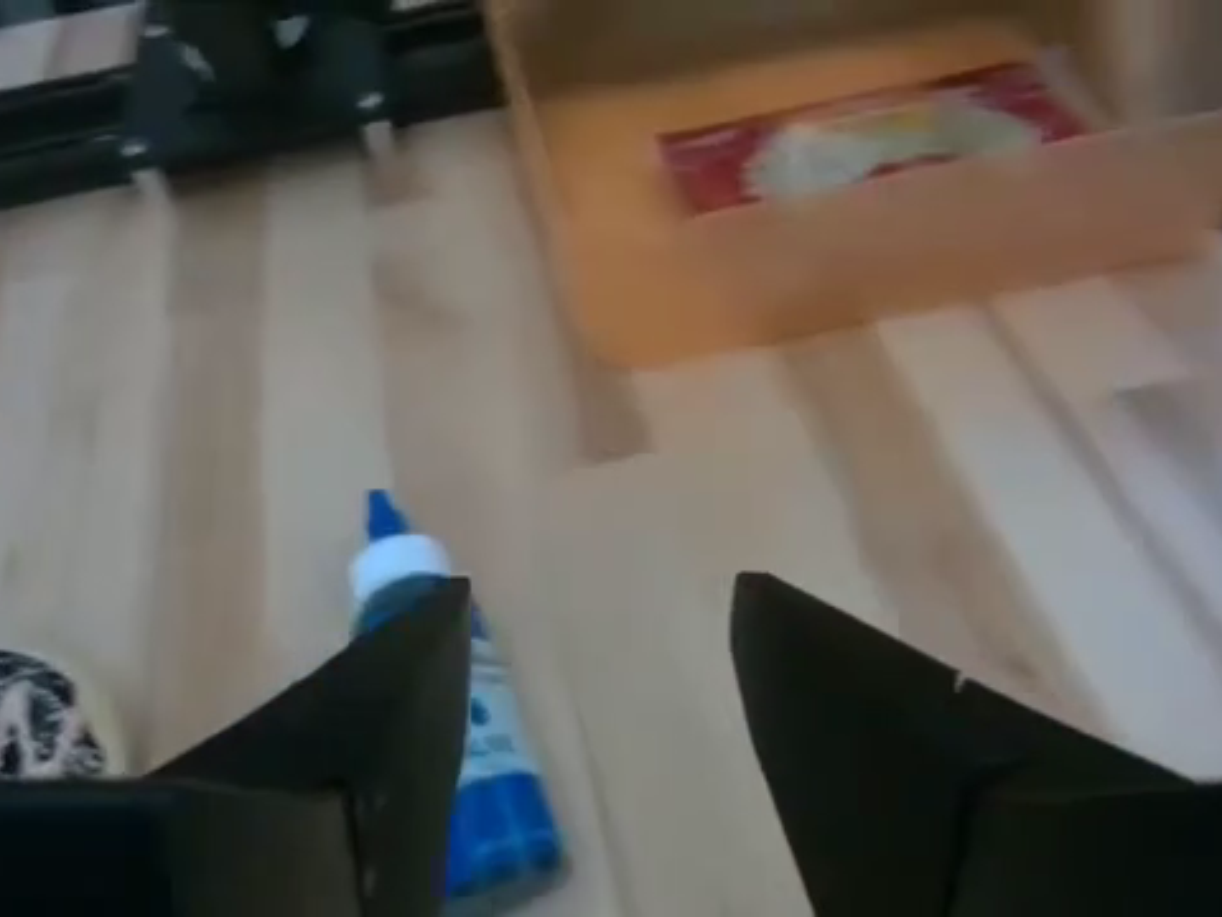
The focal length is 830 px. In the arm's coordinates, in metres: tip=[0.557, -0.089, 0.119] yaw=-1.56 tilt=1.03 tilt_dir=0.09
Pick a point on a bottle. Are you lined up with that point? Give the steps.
Bottle: at (507, 857)
Going straight down, the gripper lands at: (643, 849)
Offset right in the image: about -0.028 m
Offset up in the image: about -0.009 m
Image right, in the arm's axes = (cos(yaw), sin(yaw)) = (cos(-1.56), sin(-1.56)) = (0.011, -1.000)
Image up, in the arm's axes = (-sin(yaw), cos(yaw)) = (1.000, 0.011)
Move = offset right * image right + offset up * image up = -0.028 * (0.011, -1.000) + (-0.009) * (1.000, 0.011) = (-0.009, 0.028) m
Goal = tip + move = (0.557, -0.089) + (-0.009, 0.028) = (0.548, -0.061) m
Length of the move = sqrt((-0.009)^2 + 0.028^2) = 0.029 m
Lined up (within 0.02 m)? 0.029 >= 0.02, so no
